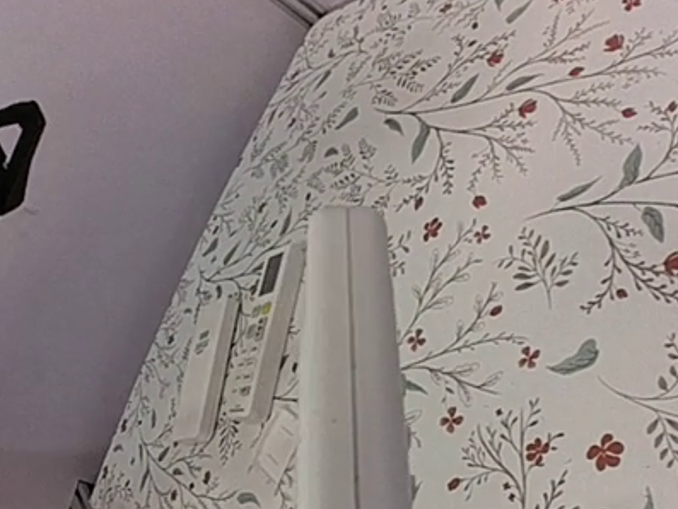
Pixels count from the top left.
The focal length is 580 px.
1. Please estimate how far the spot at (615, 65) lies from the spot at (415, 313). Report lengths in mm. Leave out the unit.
203
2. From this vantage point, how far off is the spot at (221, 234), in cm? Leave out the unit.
65.8
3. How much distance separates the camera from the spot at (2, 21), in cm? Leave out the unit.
58.8
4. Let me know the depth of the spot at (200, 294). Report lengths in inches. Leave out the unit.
24.7
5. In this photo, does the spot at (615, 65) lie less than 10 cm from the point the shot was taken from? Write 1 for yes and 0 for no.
0
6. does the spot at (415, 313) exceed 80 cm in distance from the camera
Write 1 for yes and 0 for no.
0
